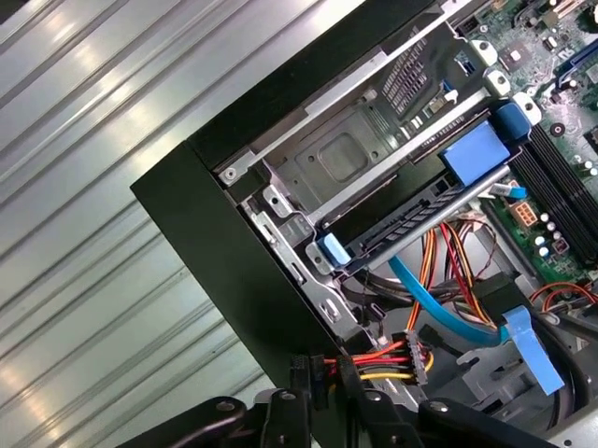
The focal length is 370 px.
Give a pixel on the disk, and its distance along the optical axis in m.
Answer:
(403, 226), 0.188 m

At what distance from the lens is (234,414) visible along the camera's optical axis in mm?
99

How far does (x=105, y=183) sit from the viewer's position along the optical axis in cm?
35.5

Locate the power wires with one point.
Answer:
[378,362]

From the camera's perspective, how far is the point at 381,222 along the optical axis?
0.185 meters

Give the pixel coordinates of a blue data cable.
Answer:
(434, 307)

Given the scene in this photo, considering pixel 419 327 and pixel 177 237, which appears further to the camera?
pixel 419 327

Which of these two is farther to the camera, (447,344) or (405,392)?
(447,344)

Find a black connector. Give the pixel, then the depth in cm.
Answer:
(417, 358), 16.7 cm

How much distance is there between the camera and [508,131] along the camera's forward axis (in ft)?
0.574

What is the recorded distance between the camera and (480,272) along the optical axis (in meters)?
0.326

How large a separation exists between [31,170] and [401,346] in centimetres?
37.9

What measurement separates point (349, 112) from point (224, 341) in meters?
0.243

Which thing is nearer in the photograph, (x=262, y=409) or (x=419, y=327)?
(x=262, y=409)

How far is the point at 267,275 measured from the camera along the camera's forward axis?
0.558 ft

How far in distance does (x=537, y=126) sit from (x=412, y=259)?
0.151 metres

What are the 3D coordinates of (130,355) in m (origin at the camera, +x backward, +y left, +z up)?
(-0.359, 0.165, -0.124)

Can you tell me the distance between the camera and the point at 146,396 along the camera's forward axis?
359mm

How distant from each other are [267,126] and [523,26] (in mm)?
275

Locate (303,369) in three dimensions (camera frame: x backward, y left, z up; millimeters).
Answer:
(-140, -2, -53)

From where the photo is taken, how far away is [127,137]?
0.351 m
